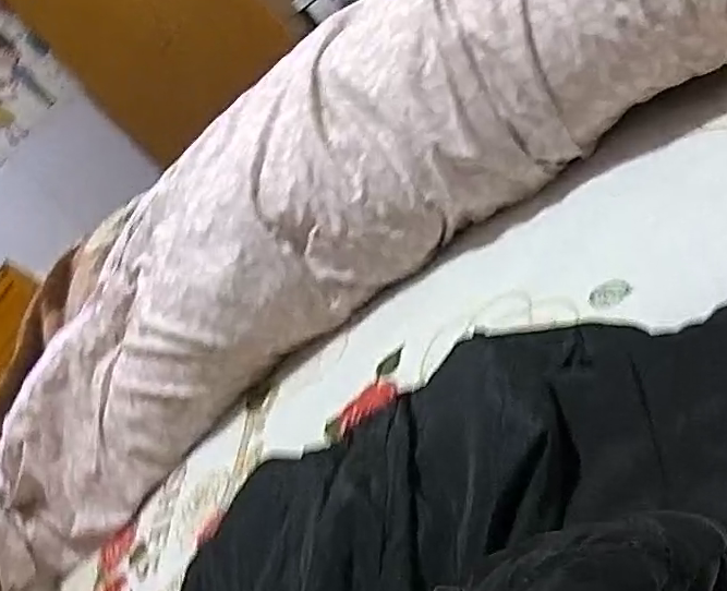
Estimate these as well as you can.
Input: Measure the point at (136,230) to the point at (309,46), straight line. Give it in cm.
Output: Roughly 36.4 centimeters in a straight line.
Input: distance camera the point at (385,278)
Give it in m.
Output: Roughly 0.798 meters.
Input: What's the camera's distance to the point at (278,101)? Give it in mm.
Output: Roughly 874 millimeters from the viewpoint.
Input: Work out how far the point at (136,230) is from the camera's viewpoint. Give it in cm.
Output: Looks like 98.4 centimeters.
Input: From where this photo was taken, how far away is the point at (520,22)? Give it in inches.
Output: Somewhere near 24.7 inches.
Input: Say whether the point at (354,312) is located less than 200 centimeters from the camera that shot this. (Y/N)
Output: Y
